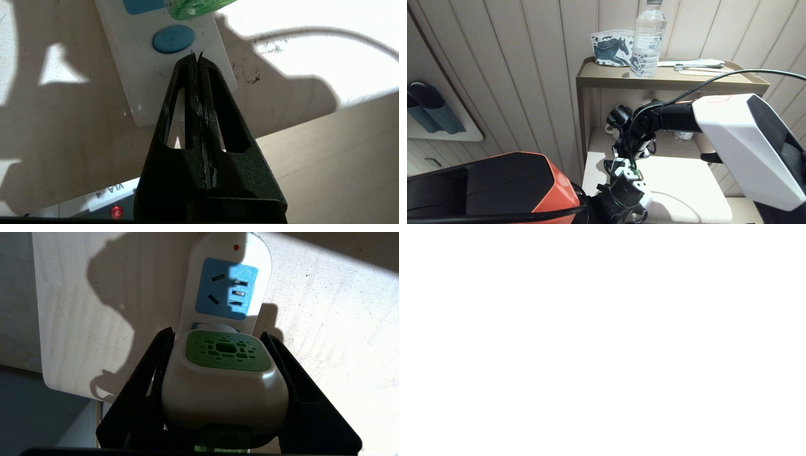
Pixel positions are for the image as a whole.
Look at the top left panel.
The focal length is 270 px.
Q: Estimate, in the real 3D scene, the distance from the round blue button located at (173, 39) to the strip located at (137, 58). (in inches) Round it.
A: 1
Q: How long is the round blue button located at (173, 39) physically? (in inches) Round it.
A: 1
Q: Verify: width of the round blue button located at (173, 39) > 1 in? Reply YES or NO.
A: NO.
